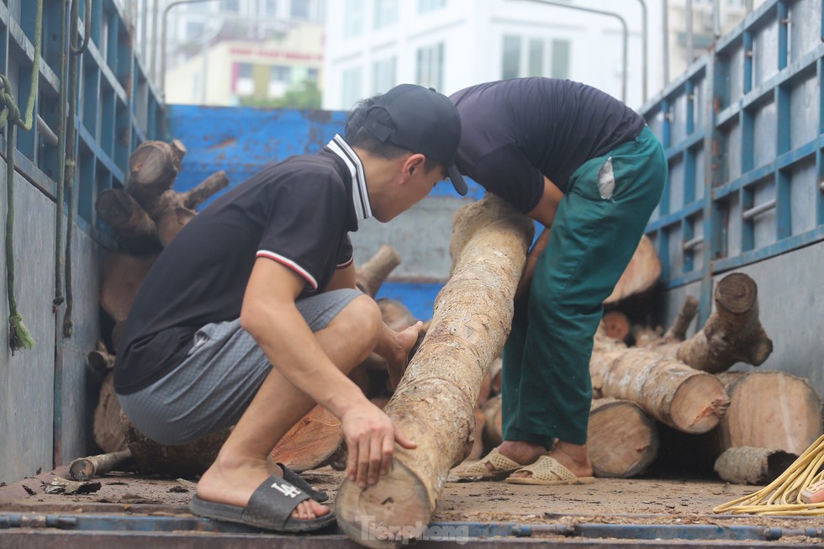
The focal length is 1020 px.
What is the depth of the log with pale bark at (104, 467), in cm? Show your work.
Edges: (68, 471), (131, 460)
Real span ≈ 25.0 cm
Span in pixels = √((131 − 68)² + (471 − 460)²) = 64 px
Distance from the camera = focal length × real span ÷ span in pixels = 1020 × 25.0 ÷ 64 = 398.4 cm
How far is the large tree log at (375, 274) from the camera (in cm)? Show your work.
Edges: (392, 247), (360, 290)
Real span ≈ 32.8 cm
Span in pixels = √((392 − 360)² + (290 − 247)²) = 54 px
Distance from the camera = focal length × real span ÷ span in pixels = 1020 × 32.8 ÷ 54 = 619.6 cm
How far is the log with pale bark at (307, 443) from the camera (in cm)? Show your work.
Edges: (336, 418), (289, 468)
Real span ≈ 28.9 cm
Span in pixels = √((336 − 289)² + (468 − 418)²) = 69 px
Distance from the camera = focal length × real span ÷ span in pixels = 1020 × 28.9 ÷ 69 = 427.2 cm
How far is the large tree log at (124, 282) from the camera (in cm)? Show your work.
Edges: (149, 255), (116, 322)
Real span ≈ 38.2 cm
Span in pixels = √((149 − 116)² + (322 − 255)²) = 75 px
Distance from the camera = focal length × real span ÷ span in pixels = 1020 × 38.2 ÷ 75 = 519.5 cm
